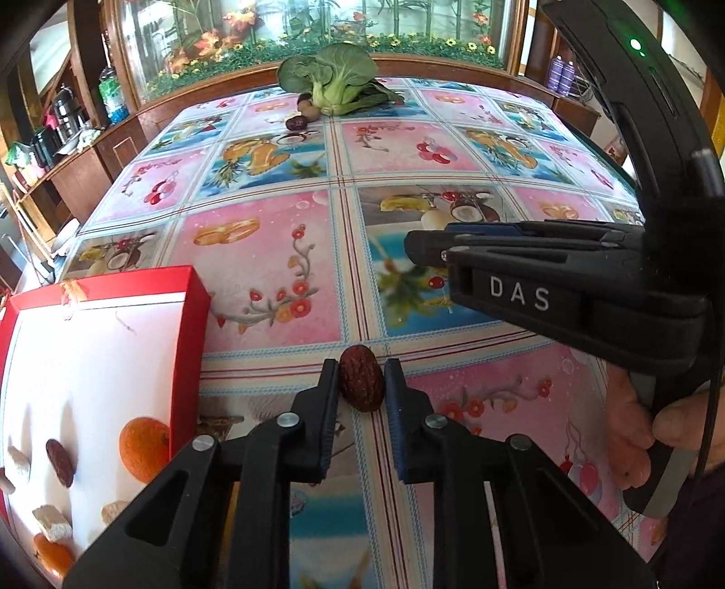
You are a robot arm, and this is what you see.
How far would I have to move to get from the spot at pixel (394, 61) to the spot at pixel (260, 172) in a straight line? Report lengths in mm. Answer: Looks like 1084 millimeters.
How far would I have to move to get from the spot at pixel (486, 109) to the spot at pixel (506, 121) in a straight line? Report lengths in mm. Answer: Looks like 43 millimeters.
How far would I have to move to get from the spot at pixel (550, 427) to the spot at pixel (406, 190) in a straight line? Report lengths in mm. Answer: Looks like 189 millimeters.
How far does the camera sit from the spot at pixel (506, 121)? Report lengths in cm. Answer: Approximately 33.3 centimeters.
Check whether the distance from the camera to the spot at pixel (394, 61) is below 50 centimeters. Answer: No
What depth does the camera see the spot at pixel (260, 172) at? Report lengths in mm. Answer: The camera is 224 millimeters from the spot at pixel (260, 172).
